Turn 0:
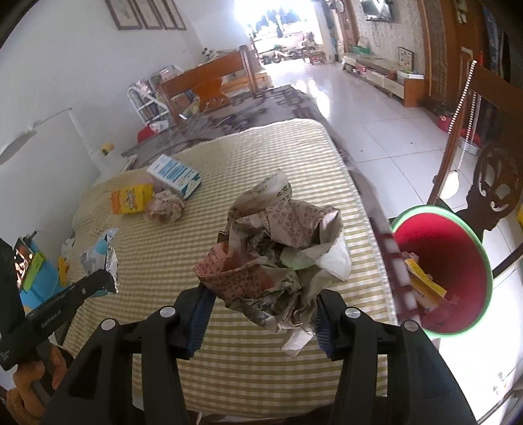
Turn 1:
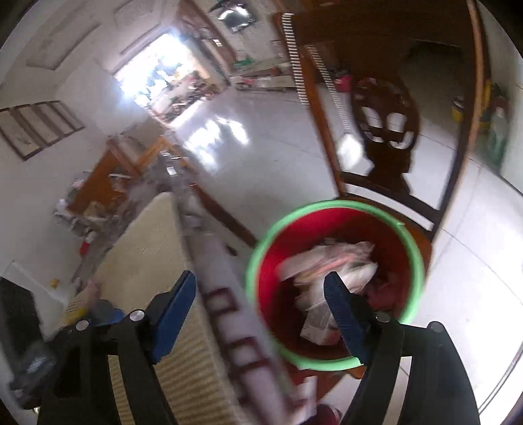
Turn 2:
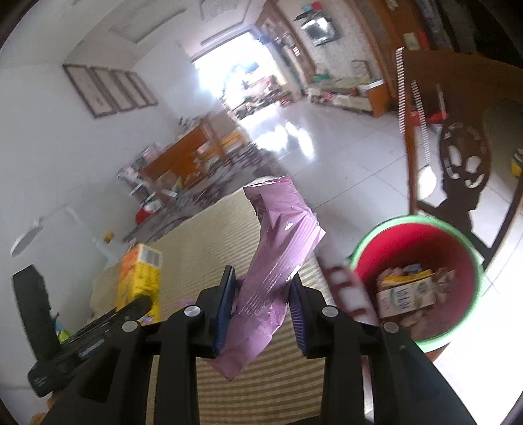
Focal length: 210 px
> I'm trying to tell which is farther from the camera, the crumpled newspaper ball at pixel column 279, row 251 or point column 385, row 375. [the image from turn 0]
point column 385, row 375
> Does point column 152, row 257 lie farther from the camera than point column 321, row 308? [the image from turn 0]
Yes
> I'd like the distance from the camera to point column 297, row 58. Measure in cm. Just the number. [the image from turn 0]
412.2
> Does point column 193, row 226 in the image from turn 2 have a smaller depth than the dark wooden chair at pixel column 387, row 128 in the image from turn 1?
No
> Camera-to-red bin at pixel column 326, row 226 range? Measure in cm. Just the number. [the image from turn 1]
35.8
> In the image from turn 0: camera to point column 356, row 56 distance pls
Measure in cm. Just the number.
250.8
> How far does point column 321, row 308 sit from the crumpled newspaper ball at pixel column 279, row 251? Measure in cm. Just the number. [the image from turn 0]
3.2
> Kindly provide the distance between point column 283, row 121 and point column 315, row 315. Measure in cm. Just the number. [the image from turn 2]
395.7
